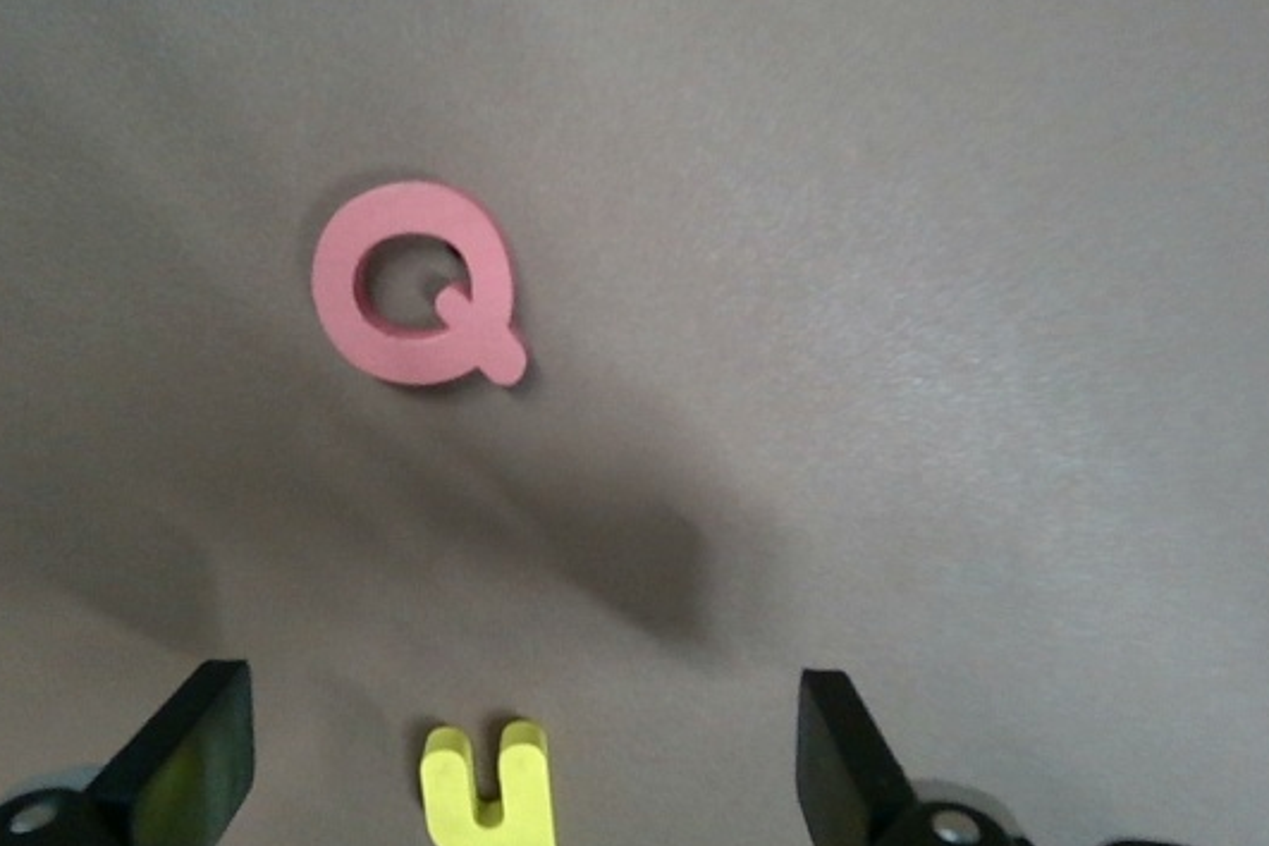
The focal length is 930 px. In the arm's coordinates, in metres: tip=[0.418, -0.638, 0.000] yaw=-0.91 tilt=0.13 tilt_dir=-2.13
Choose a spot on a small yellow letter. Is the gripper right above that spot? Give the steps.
Small yellow letter: pixel (474, 830)
Where the gripper would land: (528, 686)
Offset right in the image ≈ -0.010 m
Offset up in the image ≈ -0.025 m
Image right, in the arm's axes = (cos(yaw), sin(yaw)) = (cos(-0.91), sin(-0.91)) = (0.614, -0.790)
Image up, in the arm's axes = (-sin(yaw), cos(yaw)) = (0.790, 0.614)
Move = offset right * image right + offset up * image up = -0.010 * (0.614, -0.790) + (-0.025) * (0.790, 0.614) = (-0.026, -0.007) m
New position = tip + move = (0.418, -0.638) + (-0.026, -0.007) = (0.392, -0.645) m
Length of the move = sqrt((-0.026)^2 + (-0.007)^2) = 0.027 m
Lined up (within 0.02 m)? 0.027 >= 0.02, so no
